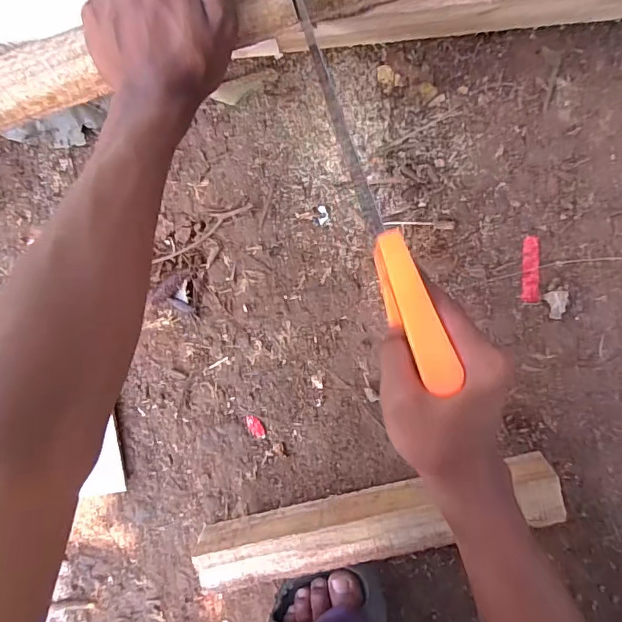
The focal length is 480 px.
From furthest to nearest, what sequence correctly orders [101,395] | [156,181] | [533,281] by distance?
[533,281] > [156,181] > [101,395]

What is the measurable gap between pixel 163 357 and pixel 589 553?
17.35 inches

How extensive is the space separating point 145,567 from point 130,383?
0.197m

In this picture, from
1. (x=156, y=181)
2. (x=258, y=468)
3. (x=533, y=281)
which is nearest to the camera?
(x=156, y=181)

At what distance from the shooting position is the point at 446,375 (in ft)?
0.882

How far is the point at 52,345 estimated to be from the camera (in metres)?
0.241

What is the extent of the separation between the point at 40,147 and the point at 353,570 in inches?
20.05

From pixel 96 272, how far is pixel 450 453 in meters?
0.231

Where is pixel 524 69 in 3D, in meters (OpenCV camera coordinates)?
(0.183, -0.207, 0.413)

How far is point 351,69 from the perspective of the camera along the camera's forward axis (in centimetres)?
43.6

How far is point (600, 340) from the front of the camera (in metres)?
0.429

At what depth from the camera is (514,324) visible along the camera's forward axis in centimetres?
43.8

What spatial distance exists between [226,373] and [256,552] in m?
0.165

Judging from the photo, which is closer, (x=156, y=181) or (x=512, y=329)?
(x=156, y=181)

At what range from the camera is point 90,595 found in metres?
0.510

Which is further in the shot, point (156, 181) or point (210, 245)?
point (210, 245)

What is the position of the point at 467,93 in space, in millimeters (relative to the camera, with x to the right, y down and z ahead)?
(138, -191, 425)

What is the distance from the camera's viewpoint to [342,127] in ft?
1.453

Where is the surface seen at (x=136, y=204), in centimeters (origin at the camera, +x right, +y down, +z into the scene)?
(-11.2, -6.8, 30.9)

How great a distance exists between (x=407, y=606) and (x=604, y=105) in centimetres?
49.6

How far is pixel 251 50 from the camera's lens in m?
0.415

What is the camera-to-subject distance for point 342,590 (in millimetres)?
453

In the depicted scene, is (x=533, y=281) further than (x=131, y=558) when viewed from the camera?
No
